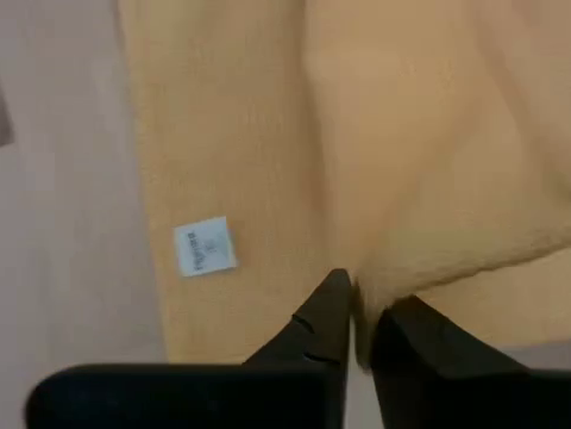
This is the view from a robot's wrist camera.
Check whether the distance from the camera to the spot at pixel (378, 294) is below 40 millimetres. Answer yes or no.
No.
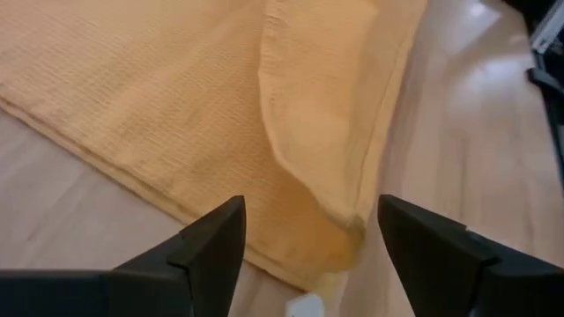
Check whether the distance from the camera to the spot at pixel (352, 176) is below 100 millimetres. Answer yes or no.
No.
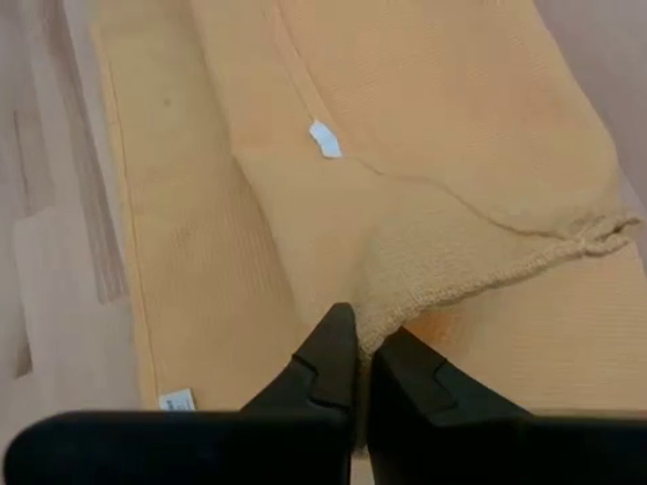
Check whether the distance from the camera to the spot at pixel (124, 210) is below 200 millimetres. Answer yes or no.
No.
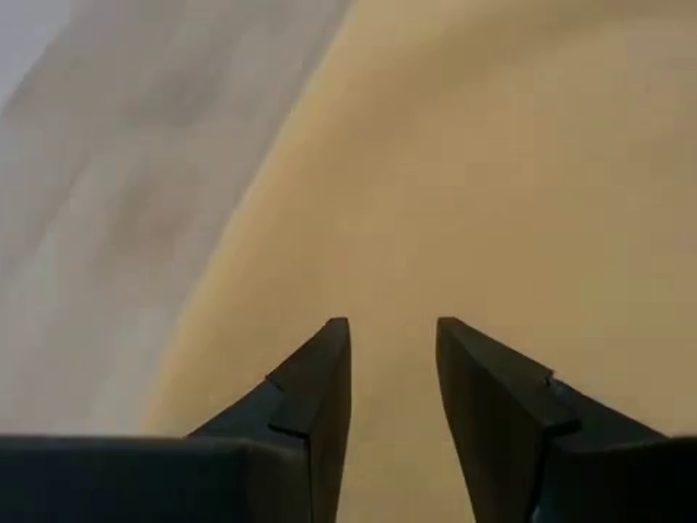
Check whether the distance from the camera to the spot at pixel (546, 342) is below 340 millimetres. Answer yes or no.
Yes.
